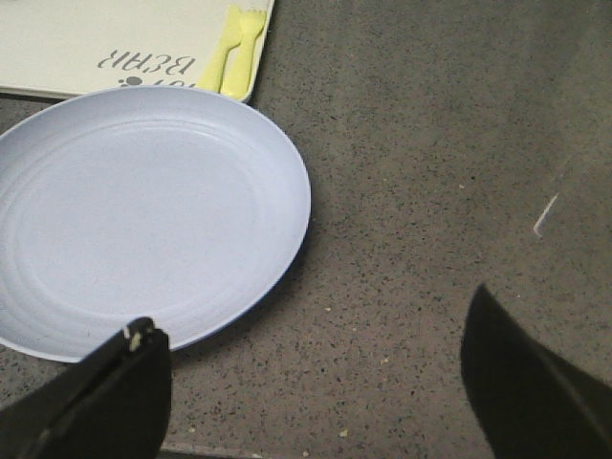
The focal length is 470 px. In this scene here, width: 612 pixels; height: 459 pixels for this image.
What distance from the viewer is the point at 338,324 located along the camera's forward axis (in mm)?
288

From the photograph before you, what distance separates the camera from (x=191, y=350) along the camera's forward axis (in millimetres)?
273

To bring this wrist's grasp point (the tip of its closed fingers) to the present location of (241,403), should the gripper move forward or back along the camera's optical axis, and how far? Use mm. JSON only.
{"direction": "forward", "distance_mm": 139}

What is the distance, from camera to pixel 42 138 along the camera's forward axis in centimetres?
34.3

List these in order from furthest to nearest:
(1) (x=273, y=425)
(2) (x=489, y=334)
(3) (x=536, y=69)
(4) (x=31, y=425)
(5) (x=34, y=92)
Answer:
1. (3) (x=536, y=69)
2. (5) (x=34, y=92)
3. (1) (x=273, y=425)
4. (2) (x=489, y=334)
5. (4) (x=31, y=425)

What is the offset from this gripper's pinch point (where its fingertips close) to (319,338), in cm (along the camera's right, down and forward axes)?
(0.7, 4.0, 16.5)

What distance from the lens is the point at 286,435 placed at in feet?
0.81

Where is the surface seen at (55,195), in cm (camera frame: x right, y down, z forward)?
(-17.4, -1.6, 33.4)

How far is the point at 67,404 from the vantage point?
0.08 meters

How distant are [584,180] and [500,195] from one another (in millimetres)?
76

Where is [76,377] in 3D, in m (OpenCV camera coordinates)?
(-0.041, 0.028, 0.085)

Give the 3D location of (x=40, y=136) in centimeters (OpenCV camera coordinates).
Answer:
(-18.9, -5.9, 34.3)

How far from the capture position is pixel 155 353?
0.11m

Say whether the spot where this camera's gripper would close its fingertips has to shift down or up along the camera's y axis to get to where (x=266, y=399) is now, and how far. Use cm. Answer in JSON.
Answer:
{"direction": "down", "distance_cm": 6.7}

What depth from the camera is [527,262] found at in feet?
1.06

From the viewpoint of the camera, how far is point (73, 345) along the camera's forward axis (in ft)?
0.85

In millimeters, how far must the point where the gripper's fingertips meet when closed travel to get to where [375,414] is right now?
162

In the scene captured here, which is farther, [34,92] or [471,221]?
[34,92]

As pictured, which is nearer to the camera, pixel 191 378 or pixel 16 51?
pixel 191 378

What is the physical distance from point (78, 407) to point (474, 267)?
0.943 ft

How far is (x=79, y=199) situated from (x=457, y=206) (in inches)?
10.77

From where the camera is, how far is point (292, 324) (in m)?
0.29

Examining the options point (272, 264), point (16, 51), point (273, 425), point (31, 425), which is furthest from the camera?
point (16, 51)

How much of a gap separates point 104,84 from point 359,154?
22.9 cm

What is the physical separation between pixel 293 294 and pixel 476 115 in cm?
24.5

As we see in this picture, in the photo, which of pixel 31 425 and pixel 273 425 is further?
pixel 273 425

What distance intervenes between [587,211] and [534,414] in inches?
12.86
